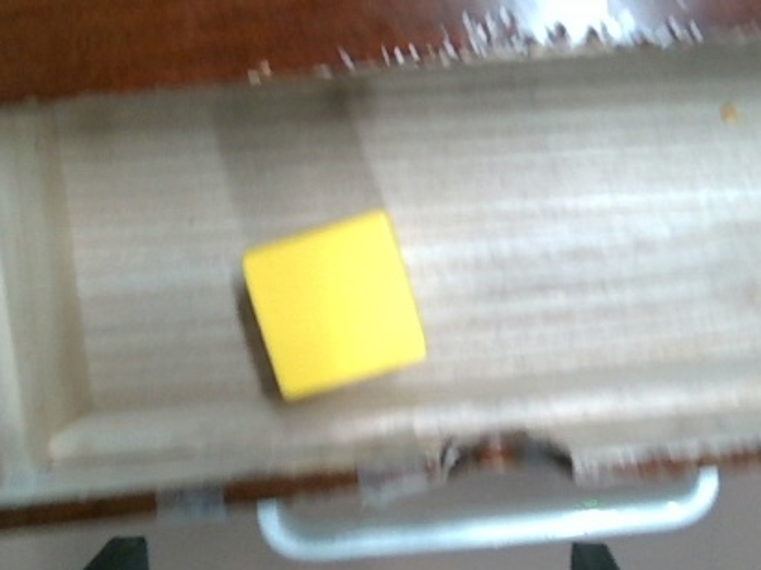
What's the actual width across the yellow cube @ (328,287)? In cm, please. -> About 4.9 cm
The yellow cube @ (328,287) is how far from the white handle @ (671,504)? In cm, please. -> About 14.8 cm
